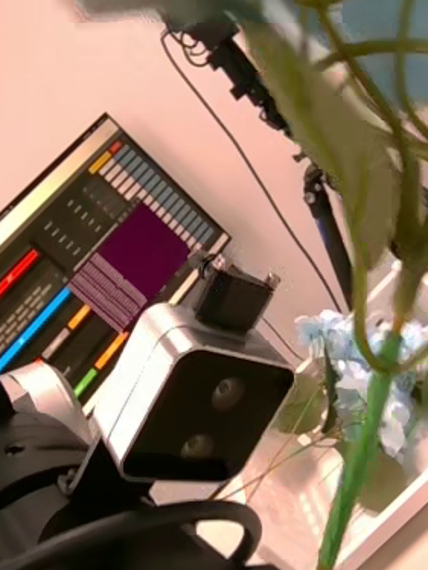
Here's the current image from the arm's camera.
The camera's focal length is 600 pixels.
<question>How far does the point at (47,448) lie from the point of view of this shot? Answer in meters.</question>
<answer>0.21</answer>
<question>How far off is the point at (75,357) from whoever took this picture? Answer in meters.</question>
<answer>2.01</answer>
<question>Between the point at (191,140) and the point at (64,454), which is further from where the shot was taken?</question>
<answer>point at (191,140)</answer>
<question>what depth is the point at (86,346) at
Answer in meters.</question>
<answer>2.02</answer>
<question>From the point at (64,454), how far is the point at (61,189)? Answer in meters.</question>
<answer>1.94</answer>
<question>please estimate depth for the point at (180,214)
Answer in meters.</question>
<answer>2.19</answer>
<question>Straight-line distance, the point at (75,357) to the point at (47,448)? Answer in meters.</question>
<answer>1.85</answer>
